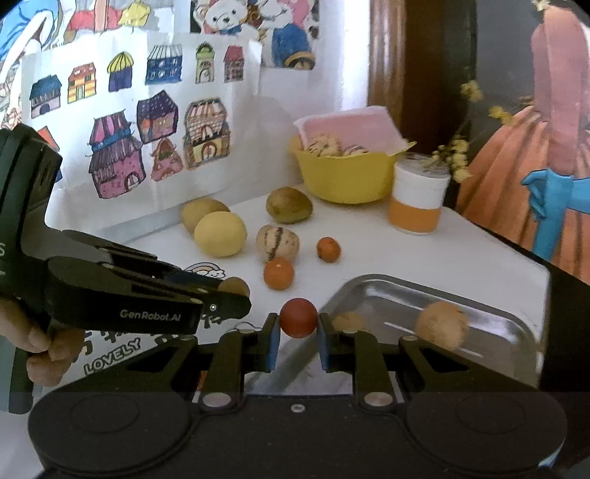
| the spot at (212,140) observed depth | 37.5 cm. |
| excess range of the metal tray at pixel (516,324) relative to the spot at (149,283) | 6.3 cm. |
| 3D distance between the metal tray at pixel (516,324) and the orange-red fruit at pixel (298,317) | 21.7 cm. |
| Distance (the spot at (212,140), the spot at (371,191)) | 25.6 cm. |
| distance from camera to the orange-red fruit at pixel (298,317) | 13.8 cm. |
